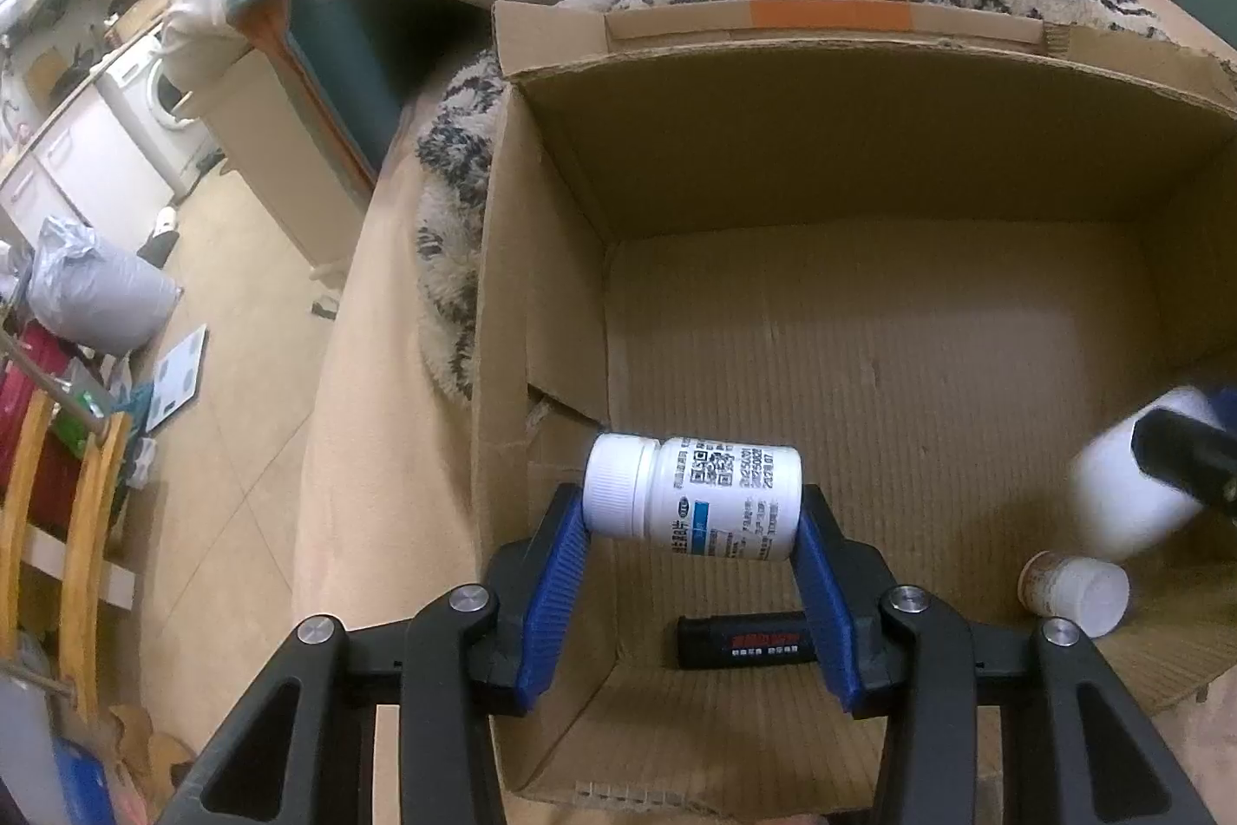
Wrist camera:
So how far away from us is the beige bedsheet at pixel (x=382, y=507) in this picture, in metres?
0.22 metres
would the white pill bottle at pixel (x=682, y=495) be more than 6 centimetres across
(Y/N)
N
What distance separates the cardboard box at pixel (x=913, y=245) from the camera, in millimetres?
216 millimetres
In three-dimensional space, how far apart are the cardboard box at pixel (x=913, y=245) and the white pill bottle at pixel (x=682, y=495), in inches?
7 inches
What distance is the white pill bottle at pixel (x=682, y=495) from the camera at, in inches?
4 inches
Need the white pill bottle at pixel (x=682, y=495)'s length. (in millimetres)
44 millimetres
